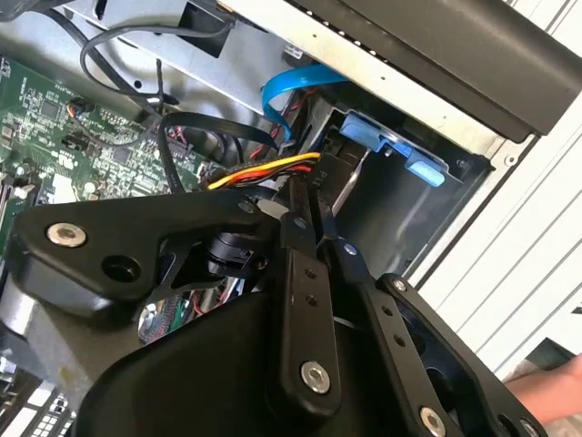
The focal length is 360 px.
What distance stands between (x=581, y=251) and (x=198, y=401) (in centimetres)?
41.8

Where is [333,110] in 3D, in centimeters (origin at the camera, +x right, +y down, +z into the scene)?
(1.7, -4.2, 14.4)

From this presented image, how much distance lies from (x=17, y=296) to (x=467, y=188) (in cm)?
15.5

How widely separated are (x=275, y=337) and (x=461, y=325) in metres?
0.373

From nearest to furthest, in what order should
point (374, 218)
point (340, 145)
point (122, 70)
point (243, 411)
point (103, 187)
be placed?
point (243, 411)
point (340, 145)
point (374, 218)
point (122, 70)
point (103, 187)

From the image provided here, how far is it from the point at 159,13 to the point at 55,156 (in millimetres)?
172

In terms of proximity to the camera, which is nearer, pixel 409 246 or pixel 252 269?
pixel 252 269

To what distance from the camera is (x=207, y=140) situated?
290 mm

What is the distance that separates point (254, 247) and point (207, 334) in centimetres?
3.9

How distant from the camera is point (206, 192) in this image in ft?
0.358

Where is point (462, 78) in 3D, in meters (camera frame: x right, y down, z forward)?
(0.060, -0.048, 0.125)

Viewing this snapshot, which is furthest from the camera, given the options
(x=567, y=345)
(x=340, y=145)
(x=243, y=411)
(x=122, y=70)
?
(x=567, y=345)

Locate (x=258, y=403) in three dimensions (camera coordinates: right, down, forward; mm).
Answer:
(-6, 33, 64)

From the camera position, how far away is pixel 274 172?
156 millimetres

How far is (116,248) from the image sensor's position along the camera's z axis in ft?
0.241

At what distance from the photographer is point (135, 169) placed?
291 mm

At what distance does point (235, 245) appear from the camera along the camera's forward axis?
106 mm

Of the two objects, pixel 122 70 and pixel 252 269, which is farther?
pixel 122 70

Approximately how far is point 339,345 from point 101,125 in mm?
269

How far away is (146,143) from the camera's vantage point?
0.927ft

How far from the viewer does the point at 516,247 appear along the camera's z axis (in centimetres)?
34.5

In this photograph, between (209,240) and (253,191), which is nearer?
(209,240)

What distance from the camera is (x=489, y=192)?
144 mm
